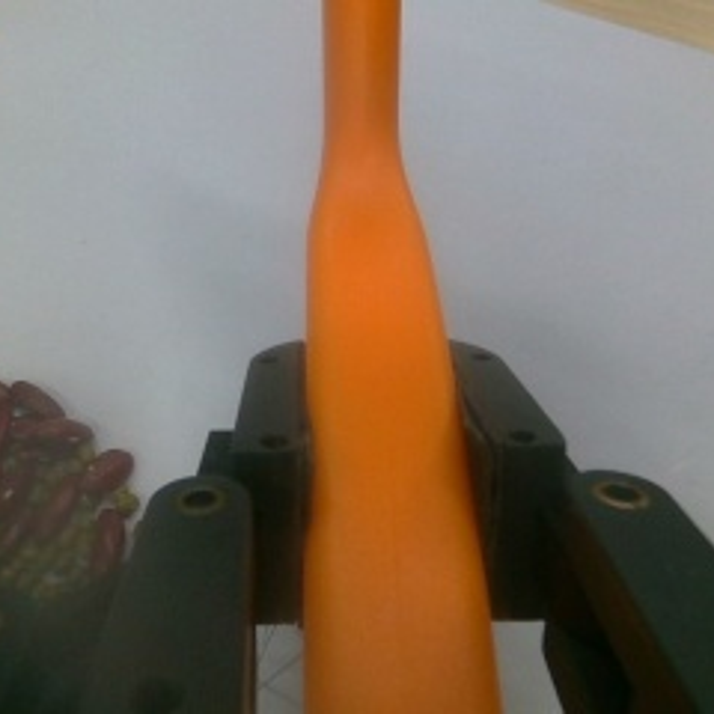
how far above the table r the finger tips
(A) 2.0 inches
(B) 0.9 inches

(A) 2.0 inches

